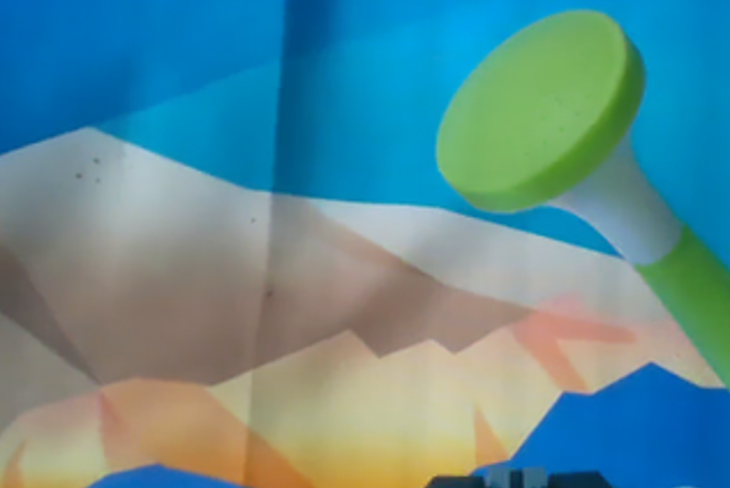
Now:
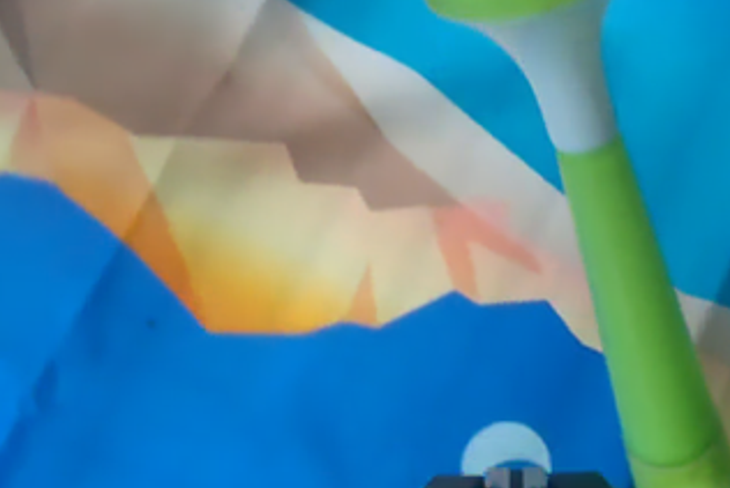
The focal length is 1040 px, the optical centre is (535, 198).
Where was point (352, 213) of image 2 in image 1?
[439, 365]
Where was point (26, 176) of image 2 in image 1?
[129, 469]
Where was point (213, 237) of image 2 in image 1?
[323, 444]
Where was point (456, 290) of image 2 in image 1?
[565, 390]
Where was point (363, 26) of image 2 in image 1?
[372, 187]
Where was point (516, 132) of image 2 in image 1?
[558, 224]
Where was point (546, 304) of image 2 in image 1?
[653, 365]
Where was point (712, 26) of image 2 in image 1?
[689, 41]
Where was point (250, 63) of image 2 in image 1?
[284, 269]
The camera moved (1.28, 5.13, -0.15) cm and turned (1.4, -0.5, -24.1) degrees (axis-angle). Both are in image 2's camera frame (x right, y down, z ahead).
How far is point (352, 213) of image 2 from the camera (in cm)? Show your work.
In image 1: (439, 365)
Lens distortion: small
Without the rotation = (439, 365) rotated by (-1.4, 0.5, 24.1) degrees = (382, 338)
Disparity in y = 338 - 213 = 125 px
Pixels from centre = 338 - 198 = 140 px
Depth = (focal length * move down - pixels from centre * move ahead) / disparity = (1040 * 5.13 - 140 * (-0.15)) / 125 = (5335.2 - (-21)) / 125 = 5356.2 / 125 = 42.8 cm
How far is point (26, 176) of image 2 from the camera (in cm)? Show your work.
In image 1: (129, 469)
Lens distortion: small
Without the rotation = (129, 469) rotated by (-1.4, 0.5, 24.1) degrees = (57, 306)
Disparity in y = 306 - 176 = 130 px
Pixels from centre = 306 - 198 = 108 px
Depth = (focal length * move down - pixels from centre * move ahead) / disparity = (1040 * 5.13 - 108 * (-0.15)) / 130 = (5335.2 - (-16.2)) / 130 = 5351.4 / 130 = 41.2 cm
